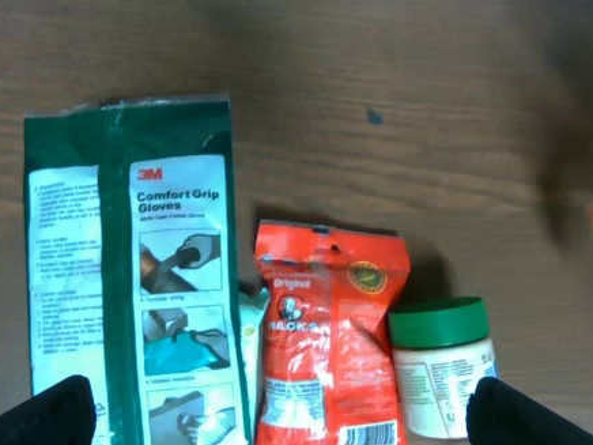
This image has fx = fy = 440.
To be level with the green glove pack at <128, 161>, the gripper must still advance 8.1 in.
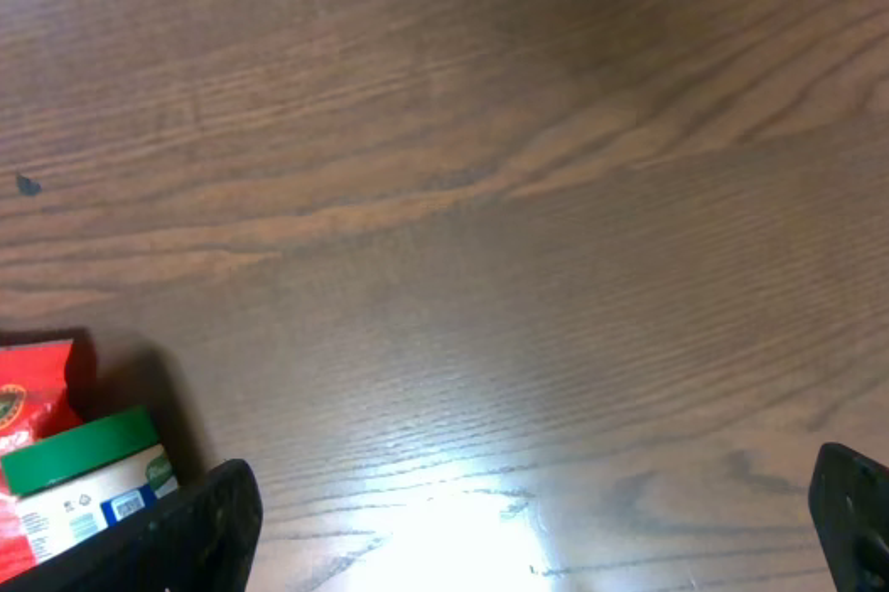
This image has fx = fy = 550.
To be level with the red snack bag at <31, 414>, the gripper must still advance 6.9 in.
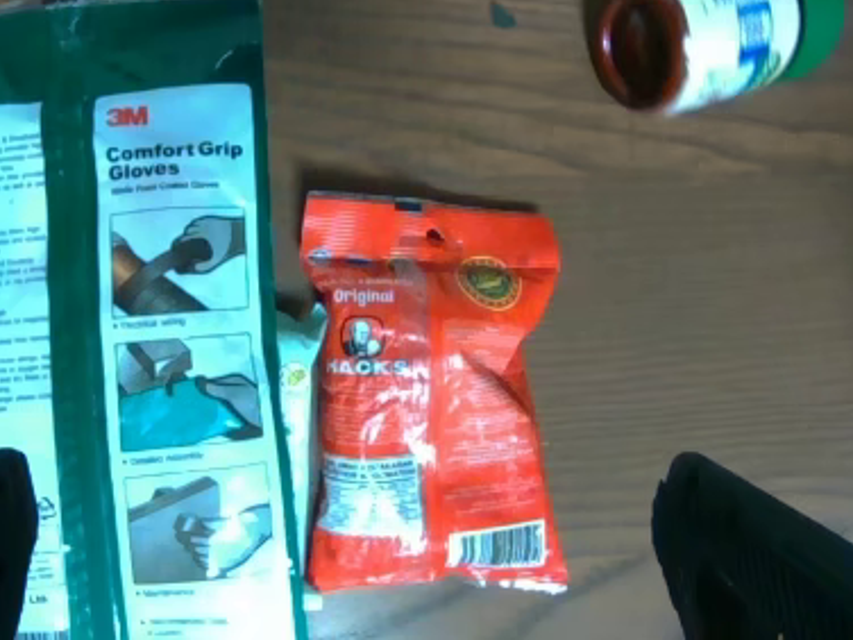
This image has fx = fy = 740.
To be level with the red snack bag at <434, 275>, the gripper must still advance 7.6 in.
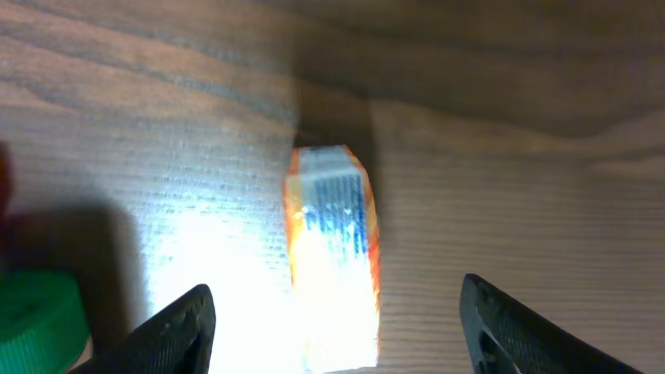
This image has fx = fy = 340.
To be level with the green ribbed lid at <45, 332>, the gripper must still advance 0.5 in.
